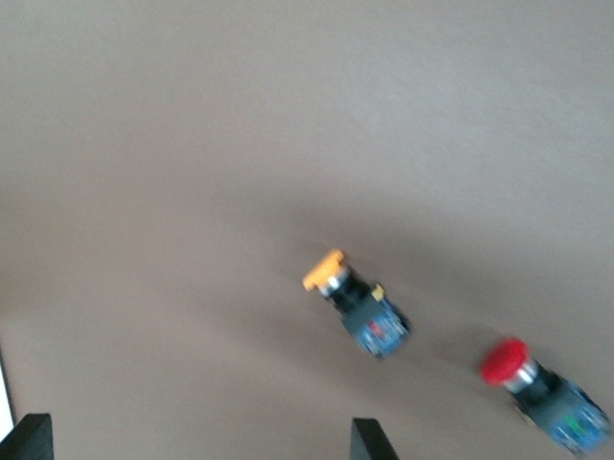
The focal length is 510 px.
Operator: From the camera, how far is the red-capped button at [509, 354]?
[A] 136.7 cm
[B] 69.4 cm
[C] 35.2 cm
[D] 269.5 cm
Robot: [C]
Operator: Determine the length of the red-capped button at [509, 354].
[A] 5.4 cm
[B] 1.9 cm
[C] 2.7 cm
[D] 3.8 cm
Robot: [D]
